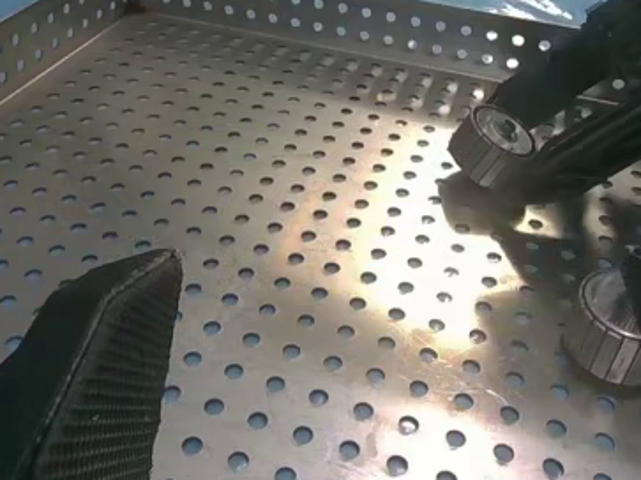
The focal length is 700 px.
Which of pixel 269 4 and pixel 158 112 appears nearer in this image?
pixel 158 112

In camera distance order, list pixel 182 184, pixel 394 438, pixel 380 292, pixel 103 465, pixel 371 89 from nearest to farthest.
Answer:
pixel 103 465 < pixel 394 438 < pixel 380 292 < pixel 182 184 < pixel 371 89

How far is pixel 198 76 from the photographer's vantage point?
0.38m

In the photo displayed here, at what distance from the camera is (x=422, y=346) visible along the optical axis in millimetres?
240

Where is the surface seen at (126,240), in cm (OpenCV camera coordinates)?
(-7.7, 0.0, 27.3)

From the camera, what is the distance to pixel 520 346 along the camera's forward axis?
0.24 metres

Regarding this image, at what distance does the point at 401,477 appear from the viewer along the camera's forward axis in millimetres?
202

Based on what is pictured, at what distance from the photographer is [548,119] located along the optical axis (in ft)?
1.05

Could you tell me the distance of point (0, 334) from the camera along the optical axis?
0.767 ft

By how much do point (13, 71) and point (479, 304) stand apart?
261 millimetres

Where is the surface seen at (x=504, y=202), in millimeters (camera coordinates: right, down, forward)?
(81, -17, 304)

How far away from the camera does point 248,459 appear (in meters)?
0.20

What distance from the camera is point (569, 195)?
0.961 ft

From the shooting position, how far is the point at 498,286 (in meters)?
0.26

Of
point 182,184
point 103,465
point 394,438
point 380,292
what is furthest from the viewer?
point 182,184

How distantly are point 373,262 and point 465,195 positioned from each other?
63mm

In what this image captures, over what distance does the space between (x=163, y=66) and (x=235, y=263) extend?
17.0 cm

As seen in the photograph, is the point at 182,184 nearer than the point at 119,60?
Yes

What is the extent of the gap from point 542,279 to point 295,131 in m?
0.14

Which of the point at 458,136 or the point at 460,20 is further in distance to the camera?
the point at 460,20

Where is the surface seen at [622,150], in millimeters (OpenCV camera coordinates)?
(120, -35, 270)

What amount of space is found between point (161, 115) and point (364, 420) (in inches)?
7.81

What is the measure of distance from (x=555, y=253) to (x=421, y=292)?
63mm
